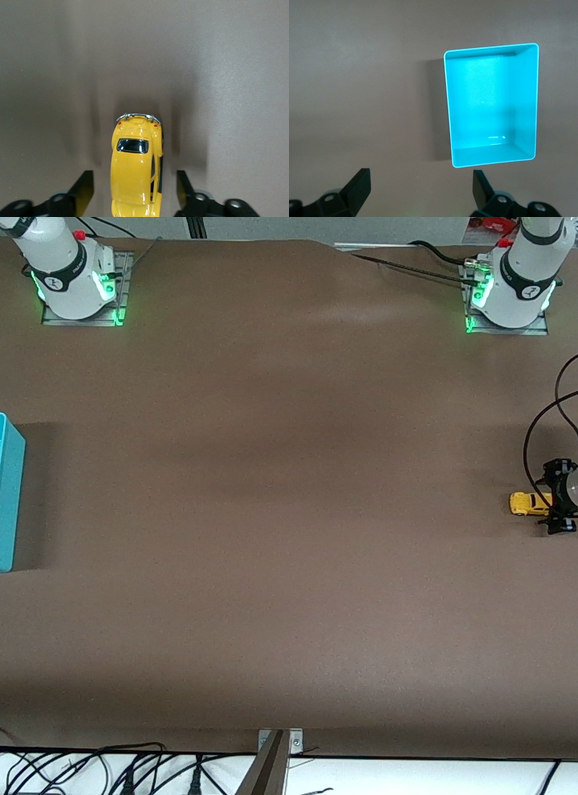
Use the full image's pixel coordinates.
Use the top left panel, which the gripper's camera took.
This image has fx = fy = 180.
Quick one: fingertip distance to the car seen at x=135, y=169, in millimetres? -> about 28 millimetres
